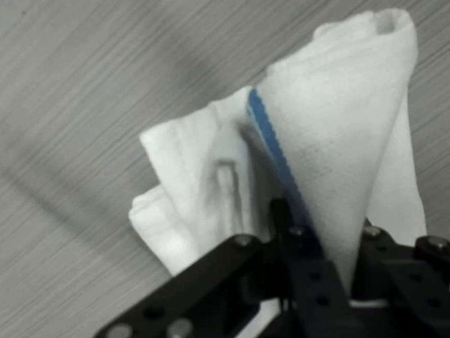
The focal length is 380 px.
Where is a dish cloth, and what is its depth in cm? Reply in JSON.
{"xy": [303, 138], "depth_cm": 12.8}
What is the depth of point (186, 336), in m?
0.08
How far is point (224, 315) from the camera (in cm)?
10.8
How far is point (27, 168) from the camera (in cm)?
17.7
